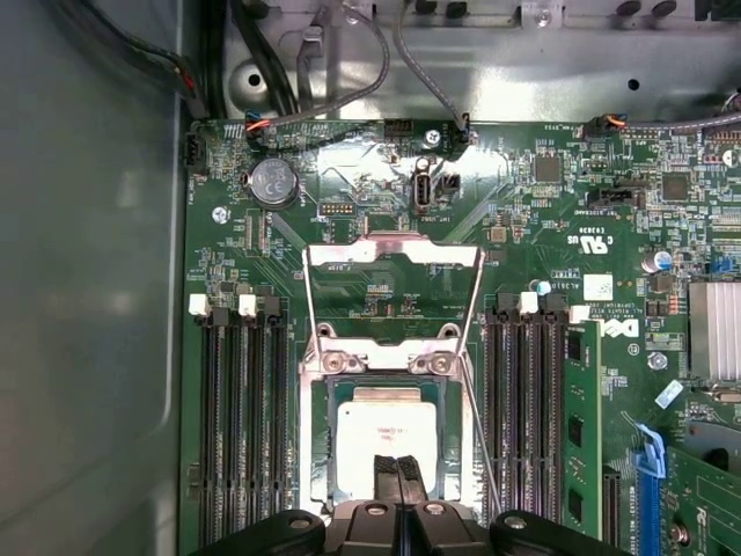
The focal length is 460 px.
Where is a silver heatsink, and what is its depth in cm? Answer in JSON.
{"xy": [713, 301], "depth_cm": 19.3}
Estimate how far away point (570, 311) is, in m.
0.188
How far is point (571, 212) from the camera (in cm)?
20.5
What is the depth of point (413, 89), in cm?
22.1
